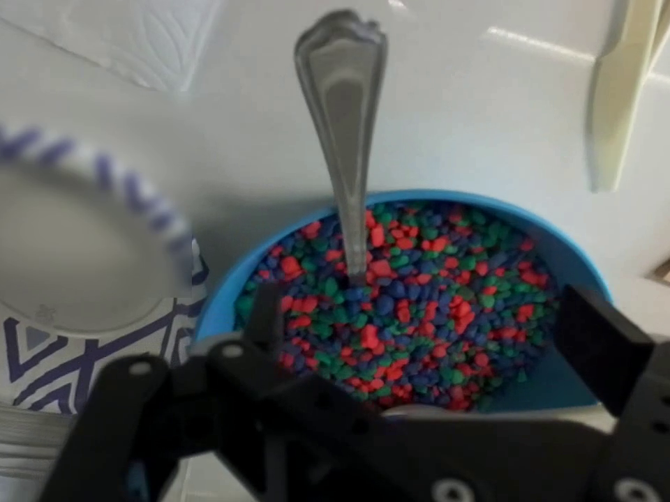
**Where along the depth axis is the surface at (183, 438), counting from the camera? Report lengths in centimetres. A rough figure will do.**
11

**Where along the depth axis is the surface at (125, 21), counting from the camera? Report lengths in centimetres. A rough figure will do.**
20

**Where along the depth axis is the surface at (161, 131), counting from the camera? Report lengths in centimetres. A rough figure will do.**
22

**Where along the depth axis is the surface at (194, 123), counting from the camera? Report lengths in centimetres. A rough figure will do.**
22

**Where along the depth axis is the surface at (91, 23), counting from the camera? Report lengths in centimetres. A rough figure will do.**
20

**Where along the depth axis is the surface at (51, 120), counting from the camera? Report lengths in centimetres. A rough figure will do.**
22

